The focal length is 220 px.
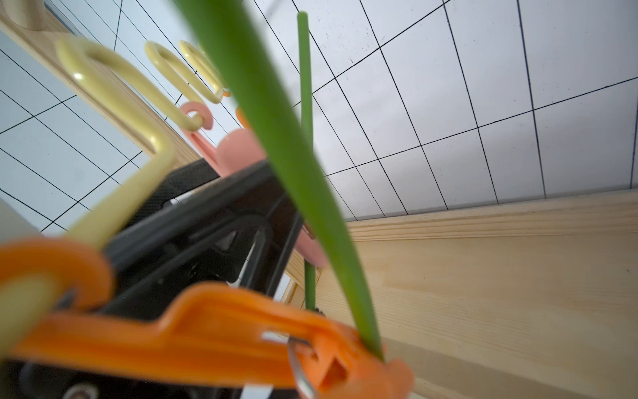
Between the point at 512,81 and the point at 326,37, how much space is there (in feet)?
0.83

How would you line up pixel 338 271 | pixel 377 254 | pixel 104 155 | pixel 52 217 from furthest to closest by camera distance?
1. pixel 104 155
2. pixel 52 217
3. pixel 377 254
4. pixel 338 271

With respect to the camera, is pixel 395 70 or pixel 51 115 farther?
pixel 51 115

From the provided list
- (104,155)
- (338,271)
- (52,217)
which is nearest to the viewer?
(338,271)

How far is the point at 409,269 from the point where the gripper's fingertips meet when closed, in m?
0.34

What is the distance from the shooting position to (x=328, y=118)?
429mm

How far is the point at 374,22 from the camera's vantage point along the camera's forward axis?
0.986 ft

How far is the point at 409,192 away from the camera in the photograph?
0.46 meters

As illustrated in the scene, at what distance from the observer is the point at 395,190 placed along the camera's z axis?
46.9cm

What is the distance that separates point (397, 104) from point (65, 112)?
72.2cm

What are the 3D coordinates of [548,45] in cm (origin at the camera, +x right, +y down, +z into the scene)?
(26.4, -16.0, 24.8)

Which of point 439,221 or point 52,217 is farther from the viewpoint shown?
point 52,217

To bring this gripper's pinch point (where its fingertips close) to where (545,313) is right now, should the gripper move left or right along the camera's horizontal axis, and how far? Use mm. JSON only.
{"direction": "right", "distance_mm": 264}

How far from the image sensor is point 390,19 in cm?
29.3

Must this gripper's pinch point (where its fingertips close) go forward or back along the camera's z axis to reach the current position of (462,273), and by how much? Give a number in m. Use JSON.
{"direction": "forward", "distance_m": 0.236}

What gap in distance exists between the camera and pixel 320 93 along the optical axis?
40.2 centimetres

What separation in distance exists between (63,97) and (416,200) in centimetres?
81.9

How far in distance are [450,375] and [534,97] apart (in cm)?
33.8

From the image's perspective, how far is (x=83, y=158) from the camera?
21.05 inches

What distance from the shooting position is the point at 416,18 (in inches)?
11.18

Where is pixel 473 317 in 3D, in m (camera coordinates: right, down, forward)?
(0.211, 0.143, 0.289)

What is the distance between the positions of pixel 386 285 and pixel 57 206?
0.72 m

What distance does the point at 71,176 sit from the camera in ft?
1.70

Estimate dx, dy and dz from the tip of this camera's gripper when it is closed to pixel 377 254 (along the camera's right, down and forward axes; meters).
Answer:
(0.132, 0.052, 0.352)

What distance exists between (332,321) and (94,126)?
76.1cm

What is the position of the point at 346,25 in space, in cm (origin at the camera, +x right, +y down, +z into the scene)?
(4.9, -22.8, 31.4)

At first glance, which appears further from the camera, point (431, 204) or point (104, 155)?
point (104, 155)
